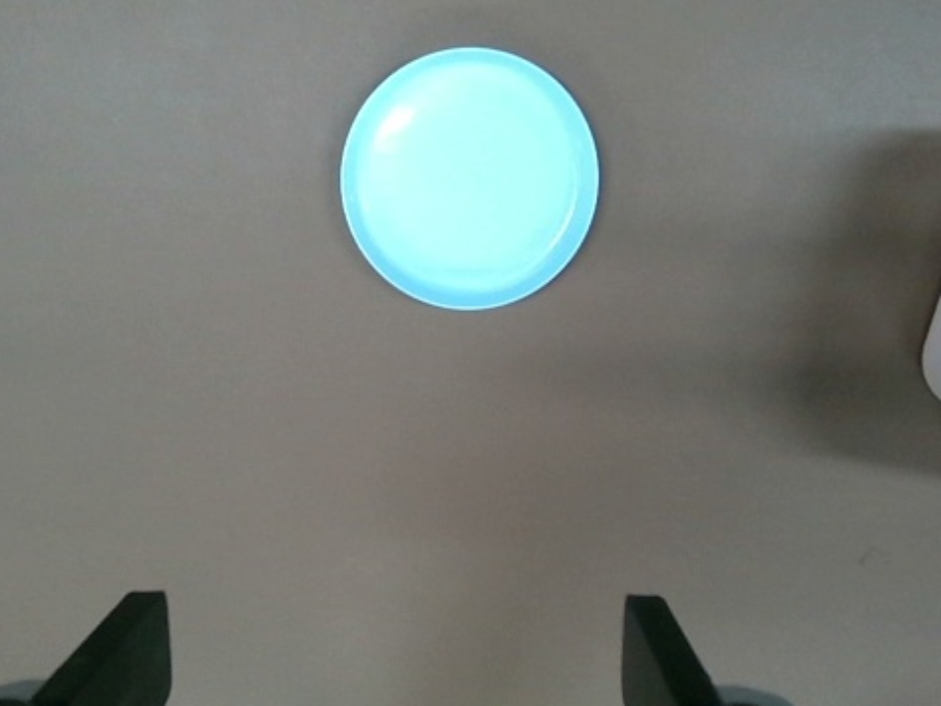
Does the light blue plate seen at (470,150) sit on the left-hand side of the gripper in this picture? No.
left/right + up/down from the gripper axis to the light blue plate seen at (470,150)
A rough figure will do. The gripper should go 3 centimeters right and 17 centimeters up.
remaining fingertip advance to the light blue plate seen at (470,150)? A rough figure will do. Around 41 centimeters to go.
